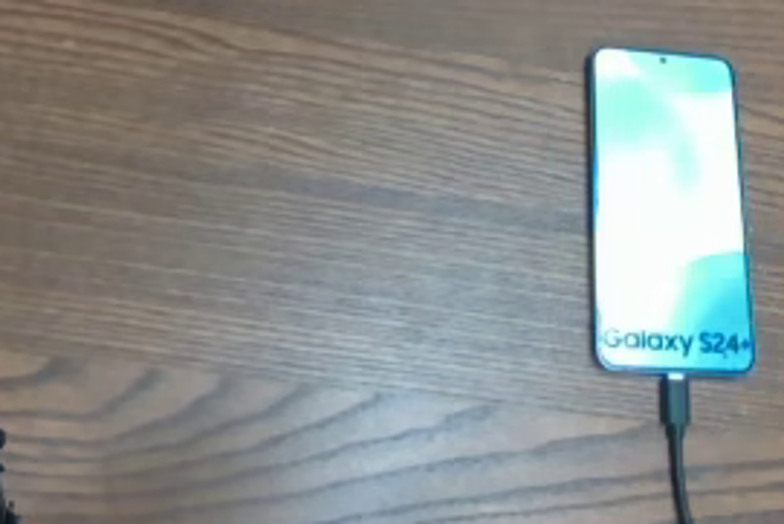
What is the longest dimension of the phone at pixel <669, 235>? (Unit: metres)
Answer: Around 0.158 m.
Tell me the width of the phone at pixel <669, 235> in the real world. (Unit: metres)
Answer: Around 0.077 m.
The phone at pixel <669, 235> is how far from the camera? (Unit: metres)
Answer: Around 0.446 m.
